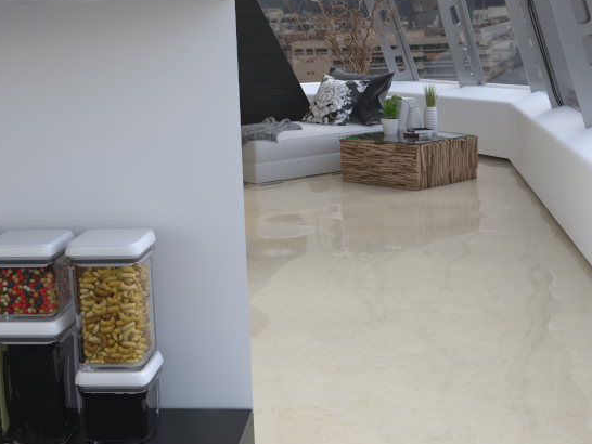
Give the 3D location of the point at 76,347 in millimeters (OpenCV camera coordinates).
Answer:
(-346, 197, 1527)

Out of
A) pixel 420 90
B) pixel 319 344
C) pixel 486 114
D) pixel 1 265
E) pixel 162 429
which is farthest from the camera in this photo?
pixel 420 90

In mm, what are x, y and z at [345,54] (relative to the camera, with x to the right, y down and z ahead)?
(619, -2101, 11973)

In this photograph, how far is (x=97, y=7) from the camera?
4.90ft

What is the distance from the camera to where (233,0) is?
57.8 inches

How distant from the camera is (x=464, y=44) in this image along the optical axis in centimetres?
1087

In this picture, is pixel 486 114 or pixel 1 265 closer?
pixel 1 265

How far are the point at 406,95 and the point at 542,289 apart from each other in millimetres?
6434

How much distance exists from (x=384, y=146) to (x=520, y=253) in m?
2.76

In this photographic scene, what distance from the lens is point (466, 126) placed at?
1037 cm

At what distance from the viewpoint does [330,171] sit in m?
9.43

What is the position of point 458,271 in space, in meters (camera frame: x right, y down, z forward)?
(0.96, 0.29, 5.71)

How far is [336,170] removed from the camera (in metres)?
9.47

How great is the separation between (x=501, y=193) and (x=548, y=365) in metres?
4.19

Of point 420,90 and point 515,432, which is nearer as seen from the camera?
point 515,432

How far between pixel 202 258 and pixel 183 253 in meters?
0.03

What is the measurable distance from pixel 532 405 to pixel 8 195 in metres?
2.66

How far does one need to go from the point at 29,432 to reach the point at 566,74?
7.19 m

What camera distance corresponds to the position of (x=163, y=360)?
1602mm

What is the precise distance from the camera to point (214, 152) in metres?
1.52

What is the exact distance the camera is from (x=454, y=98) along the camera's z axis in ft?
34.5

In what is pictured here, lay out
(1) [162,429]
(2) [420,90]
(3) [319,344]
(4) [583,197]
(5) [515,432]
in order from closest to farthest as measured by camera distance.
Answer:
(1) [162,429] → (5) [515,432] → (3) [319,344] → (4) [583,197] → (2) [420,90]

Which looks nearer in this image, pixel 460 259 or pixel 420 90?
pixel 460 259
